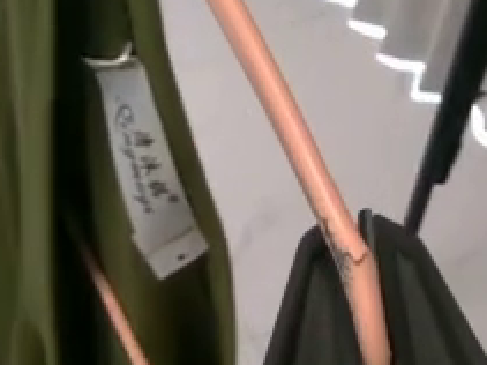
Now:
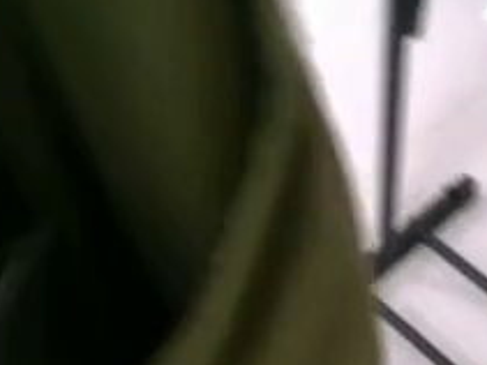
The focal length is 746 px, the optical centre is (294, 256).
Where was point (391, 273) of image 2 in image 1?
out of view
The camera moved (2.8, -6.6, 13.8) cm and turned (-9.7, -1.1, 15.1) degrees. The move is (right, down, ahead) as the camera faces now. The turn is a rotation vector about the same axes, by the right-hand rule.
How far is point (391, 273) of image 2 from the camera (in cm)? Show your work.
Same point in image 1: out of view, so can't triangulate
Depth ≈ 116.8 cm
